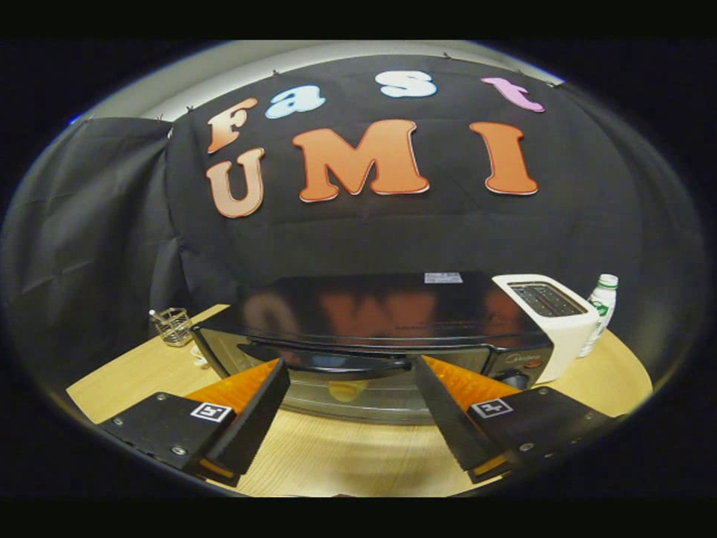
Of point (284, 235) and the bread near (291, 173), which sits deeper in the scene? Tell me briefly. I don't see the bread anywhere in the frame.
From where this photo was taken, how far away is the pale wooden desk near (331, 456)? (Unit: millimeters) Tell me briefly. Approximately 205 millimeters.
